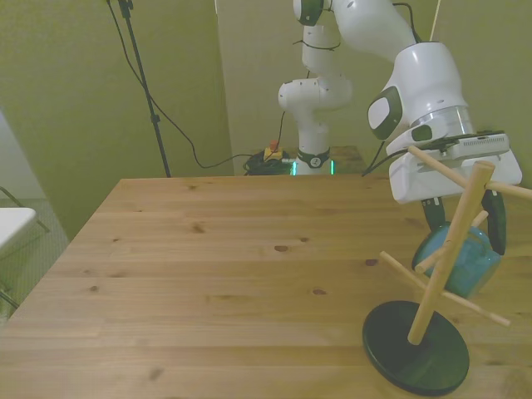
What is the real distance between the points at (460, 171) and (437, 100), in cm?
11.1
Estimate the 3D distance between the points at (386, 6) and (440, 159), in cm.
34.9
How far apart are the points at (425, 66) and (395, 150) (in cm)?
13.5
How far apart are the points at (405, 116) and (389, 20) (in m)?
0.227
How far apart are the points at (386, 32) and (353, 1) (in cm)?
8.9
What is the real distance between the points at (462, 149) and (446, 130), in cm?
3.9
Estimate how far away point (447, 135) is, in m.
0.475
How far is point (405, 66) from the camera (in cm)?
52.7
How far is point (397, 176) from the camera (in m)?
0.484
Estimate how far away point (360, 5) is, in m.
0.639
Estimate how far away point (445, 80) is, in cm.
49.1
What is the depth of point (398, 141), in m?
0.491
